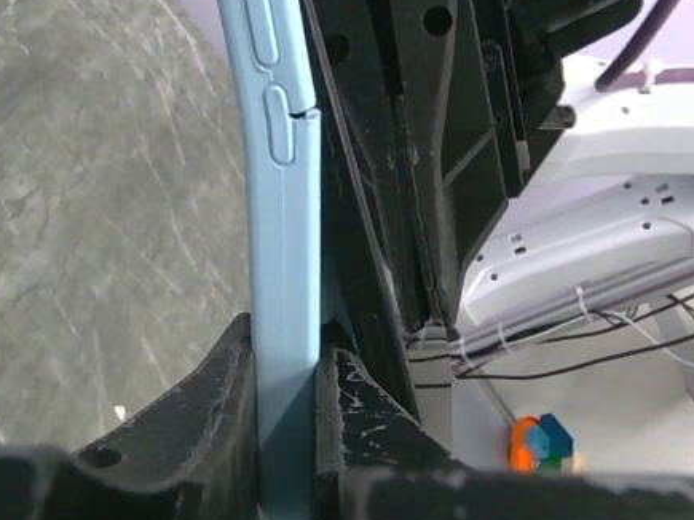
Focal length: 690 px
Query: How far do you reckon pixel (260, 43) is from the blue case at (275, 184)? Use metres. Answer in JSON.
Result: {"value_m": 0.02}
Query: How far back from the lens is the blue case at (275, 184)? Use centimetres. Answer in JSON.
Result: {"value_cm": 11}
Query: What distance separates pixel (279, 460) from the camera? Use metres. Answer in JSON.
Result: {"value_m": 0.11}
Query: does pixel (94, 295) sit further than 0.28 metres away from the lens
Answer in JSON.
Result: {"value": true}
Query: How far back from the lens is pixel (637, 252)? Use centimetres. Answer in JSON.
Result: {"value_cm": 49}
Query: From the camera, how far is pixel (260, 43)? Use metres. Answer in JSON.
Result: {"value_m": 0.10}
